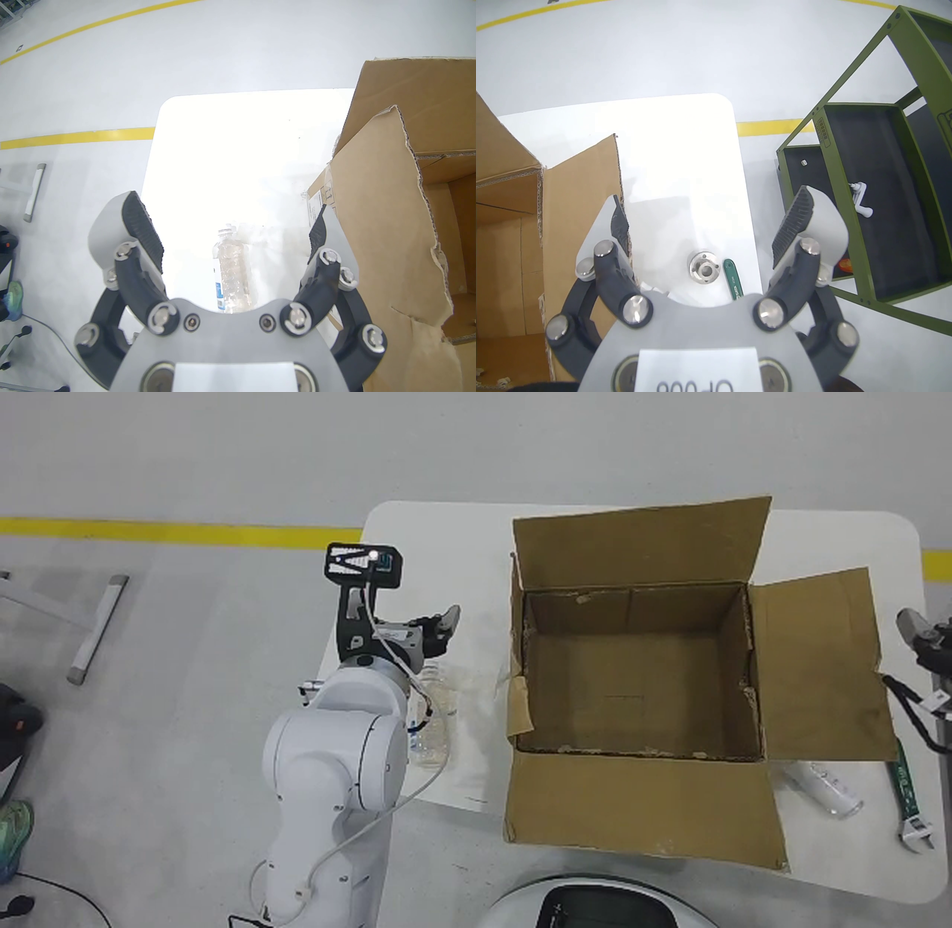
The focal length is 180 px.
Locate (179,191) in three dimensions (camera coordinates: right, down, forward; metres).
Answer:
(-0.134, -0.018, 0.444)

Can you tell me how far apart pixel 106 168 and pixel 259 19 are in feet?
5.428

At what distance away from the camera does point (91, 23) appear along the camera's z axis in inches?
67.97

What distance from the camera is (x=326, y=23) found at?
4.004 feet

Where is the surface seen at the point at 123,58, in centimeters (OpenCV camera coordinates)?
(-96.4, -123.0, 148.0)

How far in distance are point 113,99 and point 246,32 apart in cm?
117.3

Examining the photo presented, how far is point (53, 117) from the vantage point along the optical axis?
4.829ft

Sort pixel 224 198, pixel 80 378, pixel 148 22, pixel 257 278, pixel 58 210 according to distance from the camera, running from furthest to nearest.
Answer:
pixel 148 22 > pixel 58 210 > pixel 80 378 > pixel 224 198 > pixel 257 278

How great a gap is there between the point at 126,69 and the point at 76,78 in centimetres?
57.2

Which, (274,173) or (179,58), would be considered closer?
(274,173)

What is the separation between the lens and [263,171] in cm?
41.9

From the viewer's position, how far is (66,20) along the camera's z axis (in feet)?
6.131

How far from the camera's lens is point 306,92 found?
44.3 cm

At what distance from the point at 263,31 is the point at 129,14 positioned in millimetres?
1457

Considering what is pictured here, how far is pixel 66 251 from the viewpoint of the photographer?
45.33 inches

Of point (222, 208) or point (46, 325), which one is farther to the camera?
point (46, 325)

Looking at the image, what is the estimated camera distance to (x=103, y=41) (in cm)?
159.9

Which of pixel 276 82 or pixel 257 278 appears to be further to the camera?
pixel 276 82

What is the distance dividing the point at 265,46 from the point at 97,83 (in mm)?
1442

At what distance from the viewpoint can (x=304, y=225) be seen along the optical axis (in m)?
0.378

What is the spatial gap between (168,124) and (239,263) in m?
0.416

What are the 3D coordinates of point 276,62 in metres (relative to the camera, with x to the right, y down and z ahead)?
(0.314, -0.958, 1.210)

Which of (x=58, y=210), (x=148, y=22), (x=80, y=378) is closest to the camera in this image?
(x=80, y=378)
